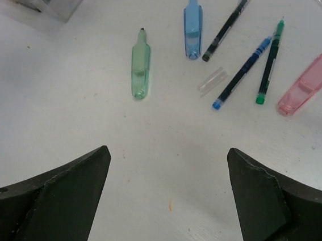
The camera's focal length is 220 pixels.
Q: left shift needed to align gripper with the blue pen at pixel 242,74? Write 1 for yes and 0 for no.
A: 0
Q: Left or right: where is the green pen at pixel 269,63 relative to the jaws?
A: Right
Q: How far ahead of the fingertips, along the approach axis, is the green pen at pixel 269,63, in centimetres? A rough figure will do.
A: 15 centimetres
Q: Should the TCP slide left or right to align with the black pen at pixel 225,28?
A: Right
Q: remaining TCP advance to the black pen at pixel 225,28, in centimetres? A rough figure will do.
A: 22 centimetres
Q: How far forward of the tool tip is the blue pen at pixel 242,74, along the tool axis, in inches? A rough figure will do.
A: 6 inches
